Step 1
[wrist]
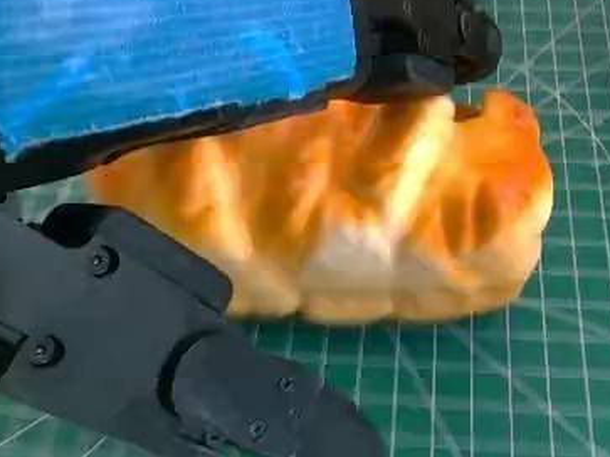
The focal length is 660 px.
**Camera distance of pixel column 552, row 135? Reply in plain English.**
Looking through the camera, pixel column 552, row 135 is about 19.9 cm away.

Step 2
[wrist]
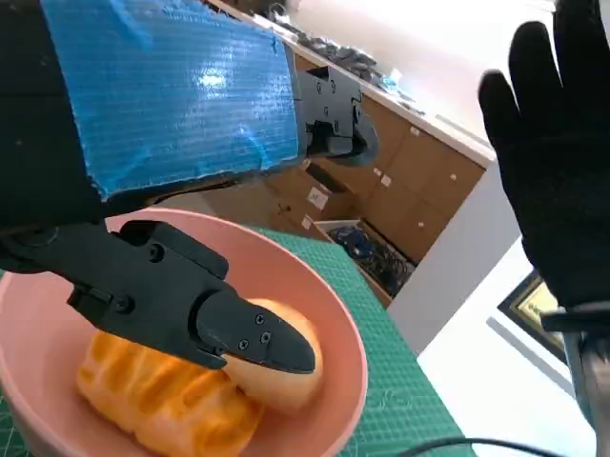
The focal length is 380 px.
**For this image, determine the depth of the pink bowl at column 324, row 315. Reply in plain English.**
From the lens, the pink bowl at column 324, row 315 is about 27.2 cm away.

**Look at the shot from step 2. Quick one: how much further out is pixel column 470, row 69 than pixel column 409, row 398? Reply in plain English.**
The depth of pixel column 470, row 69 exceeds that of pixel column 409, row 398 by 149.8 cm.

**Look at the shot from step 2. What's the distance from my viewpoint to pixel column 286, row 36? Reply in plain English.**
Pixel column 286, row 36 appears at a camera distance of 234.5 cm.

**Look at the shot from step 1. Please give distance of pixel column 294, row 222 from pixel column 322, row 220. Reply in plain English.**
The distance from pixel column 294, row 222 to pixel column 322, row 220 is 0.6 cm.

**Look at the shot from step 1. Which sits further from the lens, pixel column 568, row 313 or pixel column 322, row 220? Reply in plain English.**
Between pixel column 322, row 220 and pixel column 568, row 313, the greater distance from the camera belongs to pixel column 568, row 313.

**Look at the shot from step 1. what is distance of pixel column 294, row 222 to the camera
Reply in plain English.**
The distance between the lens and pixel column 294, row 222 is 14.0 cm.

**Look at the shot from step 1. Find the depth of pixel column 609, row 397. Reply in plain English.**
The scene depth at pixel column 609, row 397 is 15.6 cm.

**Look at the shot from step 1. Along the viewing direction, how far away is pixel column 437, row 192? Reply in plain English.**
Measured from the camera, pixel column 437, row 192 is 14.2 cm away.

